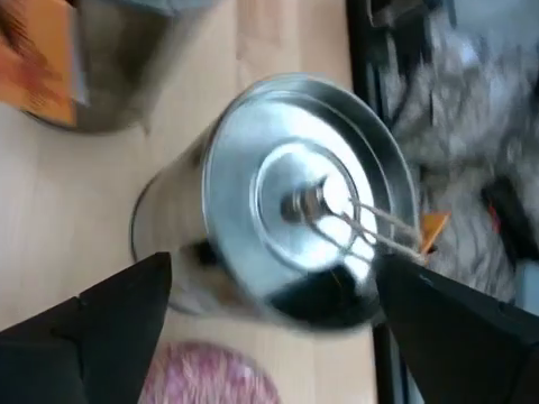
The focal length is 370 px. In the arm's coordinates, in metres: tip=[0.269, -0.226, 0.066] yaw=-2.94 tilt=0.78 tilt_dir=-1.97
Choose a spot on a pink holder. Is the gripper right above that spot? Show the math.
Pink holder: at (212, 376)
Going straight down, the gripper lands at: (272, 269)
Gap right in the picture ≈ 0.002 m
Gap up in the picture ≈ -0.036 m
Picture right, in the arm's axes = (cos(yaw), sin(yaw)) = (cos(-2.94), sin(-2.94)) = (-0.980, -0.200)
Picture up, in the arm's axes = (-sin(yaw), cos(yaw)) = (0.200, -0.980)
Move = gap right * picture right + gap up * picture up = 0.002 * (-0.980, -0.200) + (-0.036) * (0.200, -0.980) = (-0.009, 0.035) m
New position = tip + move = (0.269, -0.226) + (-0.009, 0.035) = (0.260, -0.191) m
Length of the move = sqrt((-0.009)^2 + 0.035^2) = 0.036 m
Lined up (within 0.02 m)? 0.036 >= 0.02, so no
